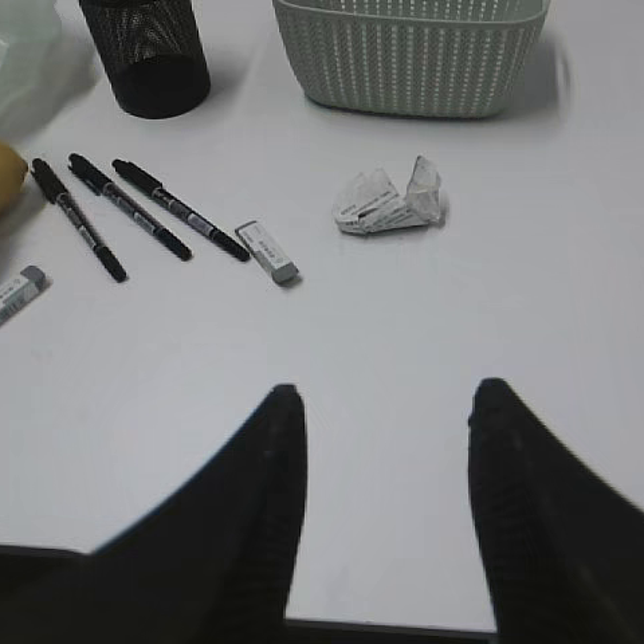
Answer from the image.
> Should the gripper go up or down in the onboard camera view so it's aimed squarely at the basket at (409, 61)?
up
> From the jaws, how far left or right is the basket? Round it. Don't use digits.
two centimetres right
> Say whether the waste paper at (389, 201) is less than 75 centimetres from the pincer tips. Yes or no?
yes
> How much further along its pointing direction must the tool tip go to reach the level of the basket? Round it. Don't use digits.
thirty-nine centimetres
